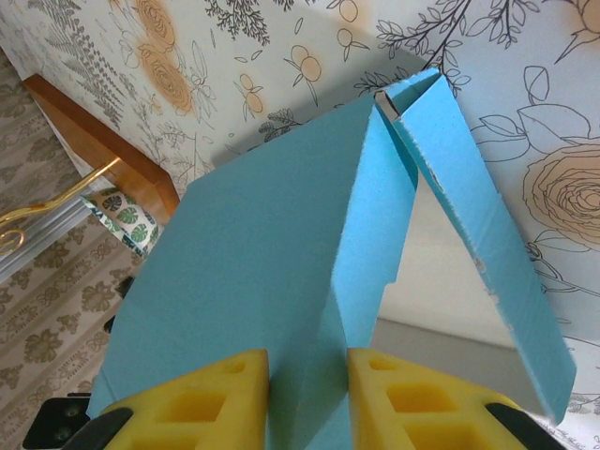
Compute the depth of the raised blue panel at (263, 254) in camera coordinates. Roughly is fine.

Depth: 12 cm.

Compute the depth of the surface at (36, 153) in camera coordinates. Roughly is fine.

Depth: 62 cm.

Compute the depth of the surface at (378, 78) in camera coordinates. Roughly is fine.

Depth: 12 cm.

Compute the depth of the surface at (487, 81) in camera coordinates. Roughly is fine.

Depth: 10 cm.

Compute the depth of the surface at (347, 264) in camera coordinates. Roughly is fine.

Depth: 9 cm.

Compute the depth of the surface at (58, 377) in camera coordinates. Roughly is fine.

Depth: 74 cm.

